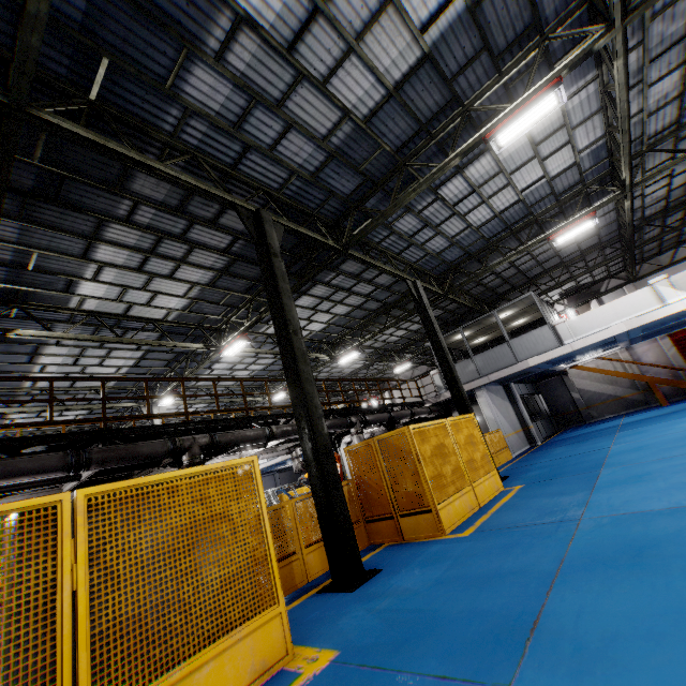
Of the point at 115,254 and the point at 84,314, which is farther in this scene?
the point at 84,314

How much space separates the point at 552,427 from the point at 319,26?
2701cm

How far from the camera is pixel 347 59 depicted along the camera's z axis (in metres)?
6.91

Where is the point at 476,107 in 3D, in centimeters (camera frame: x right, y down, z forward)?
(326, -576, 839)

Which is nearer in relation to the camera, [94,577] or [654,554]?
[94,577]

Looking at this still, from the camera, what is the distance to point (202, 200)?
906 cm

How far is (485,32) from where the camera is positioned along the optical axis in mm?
7094

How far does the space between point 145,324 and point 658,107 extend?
62.5ft

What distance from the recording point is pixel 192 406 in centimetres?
2589

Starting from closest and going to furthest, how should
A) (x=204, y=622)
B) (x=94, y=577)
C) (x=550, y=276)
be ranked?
(x=94, y=577) < (x=204, y=622) < (x=550, y=276)

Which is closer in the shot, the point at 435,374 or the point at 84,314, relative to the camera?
the point at 84,314

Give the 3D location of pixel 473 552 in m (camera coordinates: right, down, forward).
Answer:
(2.07, 3.34, 5.46)

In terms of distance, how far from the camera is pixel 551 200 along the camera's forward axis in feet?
45.0

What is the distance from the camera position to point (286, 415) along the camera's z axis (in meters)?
12.5

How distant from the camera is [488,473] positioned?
32.4 feet

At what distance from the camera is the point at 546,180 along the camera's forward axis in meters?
12.4

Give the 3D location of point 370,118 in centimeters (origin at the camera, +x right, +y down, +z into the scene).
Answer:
(65, -533, 815)

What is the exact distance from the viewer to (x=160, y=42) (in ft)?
19.2

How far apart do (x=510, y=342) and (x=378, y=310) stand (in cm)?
695

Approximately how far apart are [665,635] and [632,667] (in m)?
0.45

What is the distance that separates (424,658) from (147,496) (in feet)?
10.2

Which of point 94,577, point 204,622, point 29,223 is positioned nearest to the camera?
point 94,577

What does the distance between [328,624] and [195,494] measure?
8.17 feet
